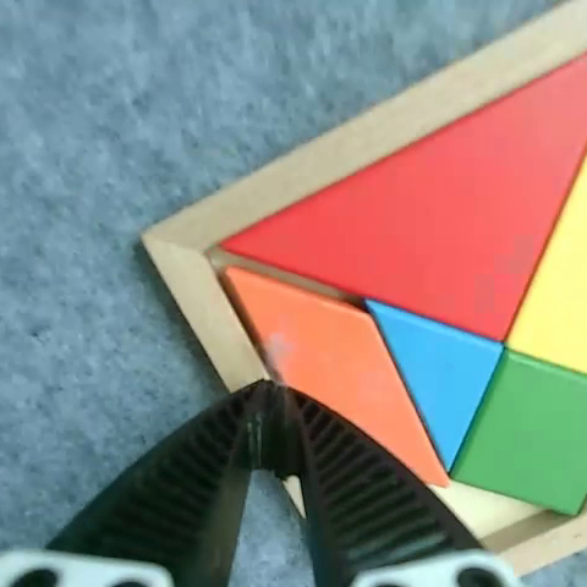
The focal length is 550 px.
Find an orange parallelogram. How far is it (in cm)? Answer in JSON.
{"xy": [328, 366], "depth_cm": 12.9}
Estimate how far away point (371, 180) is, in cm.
11.8
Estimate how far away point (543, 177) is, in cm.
11.9
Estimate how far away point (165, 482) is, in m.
0.09
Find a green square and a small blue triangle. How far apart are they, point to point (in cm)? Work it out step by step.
Green square: at (542, 428), depth: about 13.3 cm
Small blue triangle: at (445, 366), depth: about 12.8 cm
Difference in the image plane: about 2.9 cm
Depth difference = 13.3 - 12.8 = 0.5 cm
Straight-line distance = sqrt(difference in the image plane^2 + depth difference^2) = sqrt(2.9^2 + 0.5^2) = 2.9 cm
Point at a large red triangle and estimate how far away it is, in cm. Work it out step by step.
Pixel: (445, 207)
Edges: (423, 138), (514, 314)
Size in pixels = sqrt((514 - 423)^2 + (314 - 138)^2) = 198 px
True size: about 4.4 cm
Distance from the camera = focal length * true size / size in pixels = 550 * 4.4 / 198 = 12.2 cm
